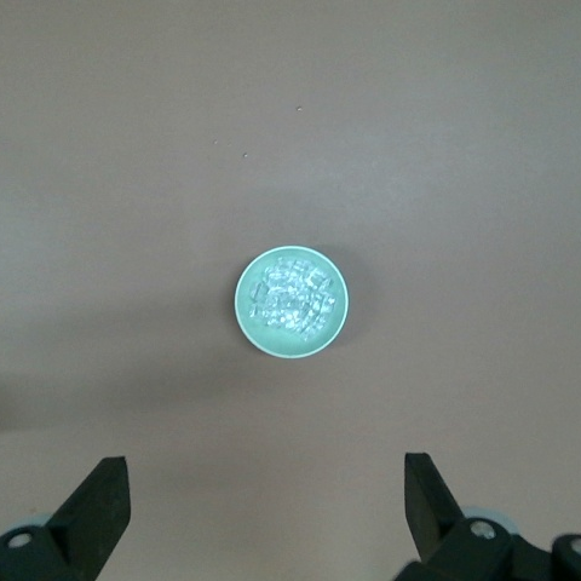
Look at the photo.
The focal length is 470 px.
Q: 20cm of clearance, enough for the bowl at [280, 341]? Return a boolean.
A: true
